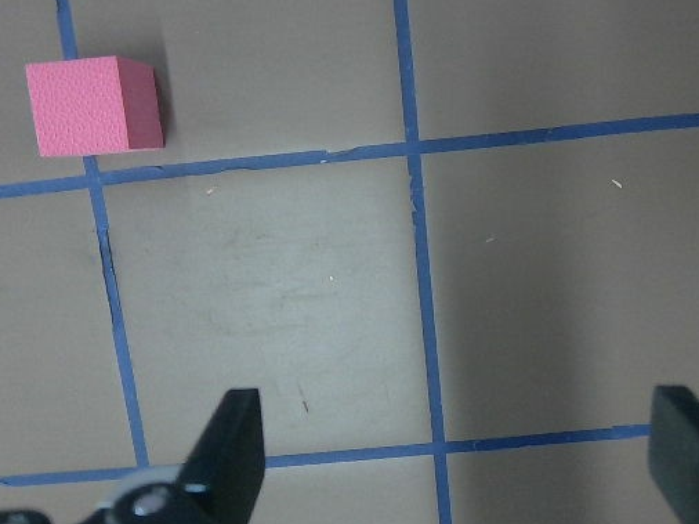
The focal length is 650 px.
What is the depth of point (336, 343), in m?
0.500
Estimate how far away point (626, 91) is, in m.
0.463
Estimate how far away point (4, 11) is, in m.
0.460
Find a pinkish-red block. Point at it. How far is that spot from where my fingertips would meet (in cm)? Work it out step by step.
Where the fingertips would meet: pixel (455, 398), depth ≈ 15.9 cm
Pinkish-red block: pixel (96, 105), depth ≈ 41.2 cm
Ahead = object depth - fingertip depth = 41.2 - 15.9 = 25.3 cm
Right of the fingertips ≈ -21.1 cm
Down from the fingertips ≈ -12.5 cm
Distance = sqrt(ahead^2 + right^2 + down^2) = sqrt(25.3^2 + (-21.1)^2 + (-12.5)^2) = 35.2 cm
